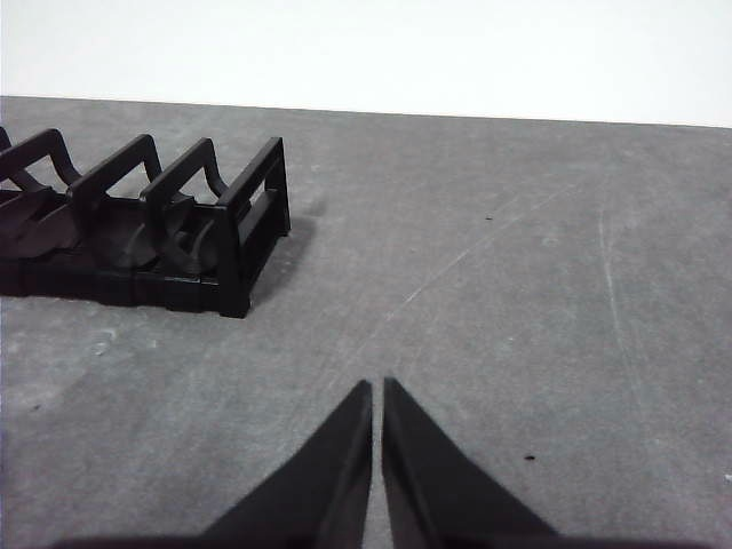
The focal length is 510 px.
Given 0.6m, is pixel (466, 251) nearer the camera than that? yes
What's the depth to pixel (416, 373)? around 0.289m
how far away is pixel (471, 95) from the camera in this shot around 0.671m
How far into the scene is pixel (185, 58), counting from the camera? around 0.673m
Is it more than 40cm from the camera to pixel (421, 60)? yes
